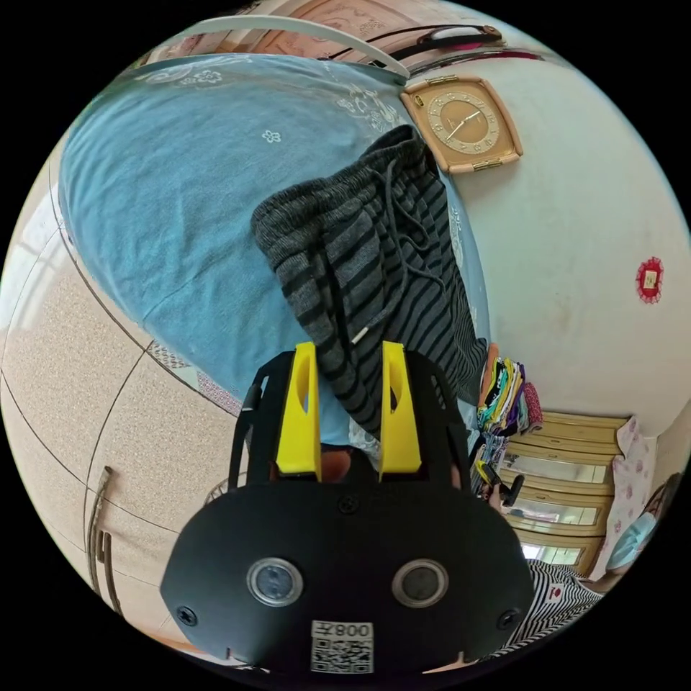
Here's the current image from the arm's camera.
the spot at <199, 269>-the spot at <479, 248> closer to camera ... The spot at <199, 269>
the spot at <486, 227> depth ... 777 mm
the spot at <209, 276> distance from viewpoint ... 149 mm
